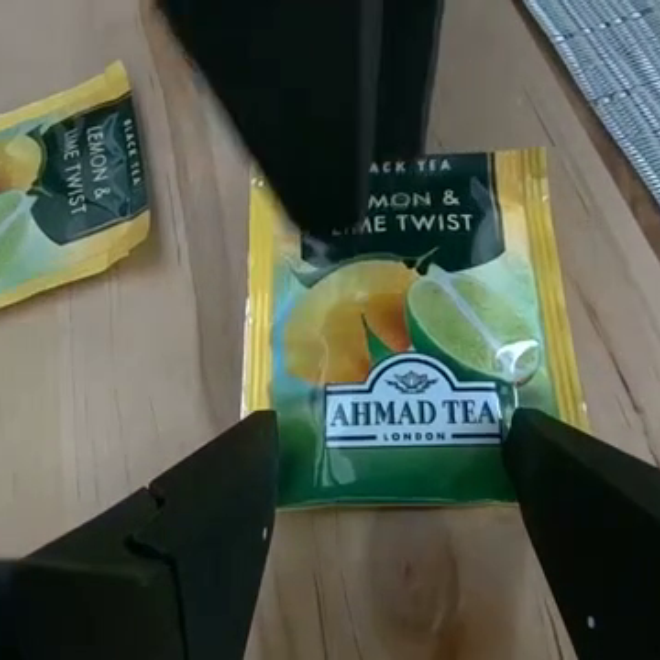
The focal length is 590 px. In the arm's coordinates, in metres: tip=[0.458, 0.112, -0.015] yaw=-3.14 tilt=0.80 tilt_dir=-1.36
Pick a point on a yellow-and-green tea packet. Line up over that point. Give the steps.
Yellow-and-green tea packet: pixel (409, 336)
Spot straight below the gripper: (407, 432)
Gap right in the image: about 0.002 m
Gap up in the image: about 0.017 m
Image right, in the arm's axes = (cos(yaw), sin(yaw)) = (cos(-3.14), sin(-3.14)) = (-1.000, -0.002)
Image up, in the arm's axes = (-sin(yaw), cos(yaw)) = (0.002, -1.000)
Move = gap right * image right + gap up * image up = 0.002 * (-1.000, -0.002) + 0.017 * (0.002, -1.000) = (-0.002, -0.017) m
Target = tip + move = (0.458, 0.112) + (-0.002, -0.017) = (0.456, 0.095) m
Length of the move = sqrt((-0.002)^2 + (-0.017)^2) = 0.017 m
Lined up to begin with (within 0.02 m)? 0.017 < 0.02, so yes
